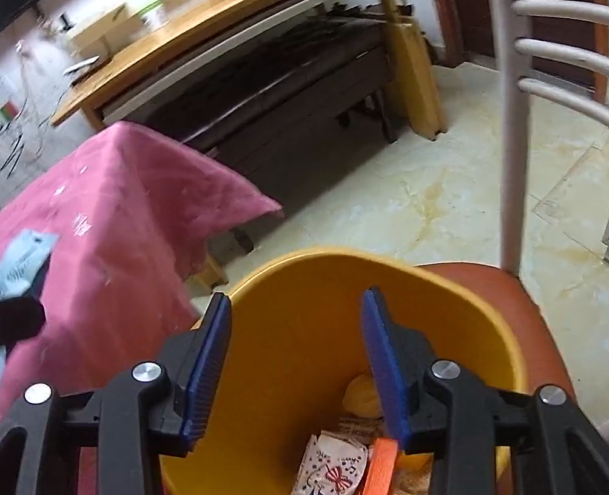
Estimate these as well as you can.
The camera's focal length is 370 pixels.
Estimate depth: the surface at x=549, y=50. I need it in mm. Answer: 214
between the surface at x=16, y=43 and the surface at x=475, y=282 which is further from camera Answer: surface at x=16, y=43
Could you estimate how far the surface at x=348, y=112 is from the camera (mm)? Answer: 1600
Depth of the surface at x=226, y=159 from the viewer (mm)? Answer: 1035
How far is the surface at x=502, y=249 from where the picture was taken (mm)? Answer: 436
